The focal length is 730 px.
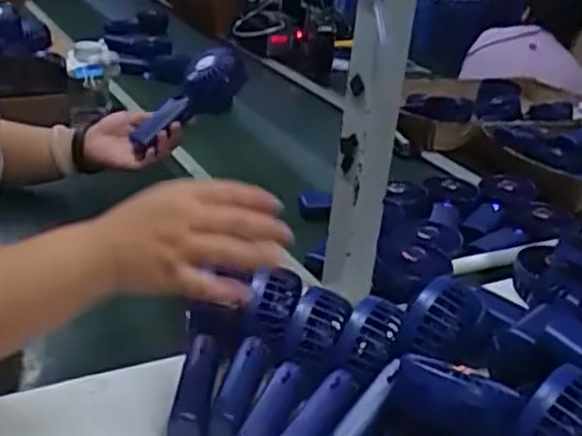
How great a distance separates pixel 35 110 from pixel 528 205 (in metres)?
0.874

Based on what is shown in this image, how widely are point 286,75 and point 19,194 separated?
108.2cm

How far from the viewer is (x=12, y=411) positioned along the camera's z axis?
1.926 feet

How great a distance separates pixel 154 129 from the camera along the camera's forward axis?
39.10 inches

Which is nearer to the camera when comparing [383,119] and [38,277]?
[38,277]

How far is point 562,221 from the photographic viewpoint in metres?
1.093

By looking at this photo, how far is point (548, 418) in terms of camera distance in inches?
19.40

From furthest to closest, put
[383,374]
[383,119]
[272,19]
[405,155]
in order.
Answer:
[272,19], [405,155], [383,119], [383,374]

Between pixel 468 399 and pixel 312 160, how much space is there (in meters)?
1.113

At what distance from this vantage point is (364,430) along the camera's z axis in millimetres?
552

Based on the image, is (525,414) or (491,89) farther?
(491,89)

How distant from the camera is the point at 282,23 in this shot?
7.373 ft

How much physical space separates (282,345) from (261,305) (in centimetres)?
4.8

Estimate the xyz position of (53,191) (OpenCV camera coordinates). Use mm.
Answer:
(-341, -38, 1050)

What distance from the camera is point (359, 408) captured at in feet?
1.830

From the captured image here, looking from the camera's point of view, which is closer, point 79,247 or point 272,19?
point 79,247

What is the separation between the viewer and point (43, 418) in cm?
58.4

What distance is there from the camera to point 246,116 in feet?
5.251

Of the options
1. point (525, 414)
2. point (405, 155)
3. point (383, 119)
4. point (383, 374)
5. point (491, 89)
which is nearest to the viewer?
point (525, 414)

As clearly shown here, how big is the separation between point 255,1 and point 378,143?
1.714 m

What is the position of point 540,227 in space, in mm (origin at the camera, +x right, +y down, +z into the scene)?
(368, 13, 1085)

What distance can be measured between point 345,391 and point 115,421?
18.6cm

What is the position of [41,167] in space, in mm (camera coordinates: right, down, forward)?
(-353, -72, 1036)
